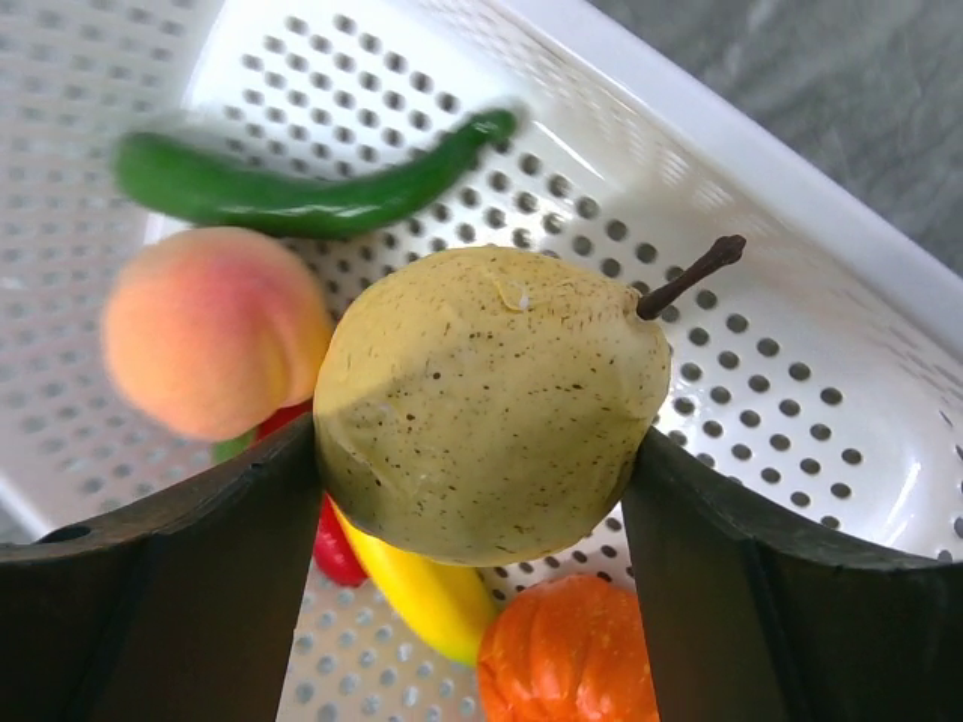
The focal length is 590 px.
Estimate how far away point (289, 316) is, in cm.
19.0
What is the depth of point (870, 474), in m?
0.183
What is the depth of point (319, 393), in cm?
12.5
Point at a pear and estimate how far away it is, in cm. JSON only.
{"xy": [489, 397], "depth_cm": 10.8}
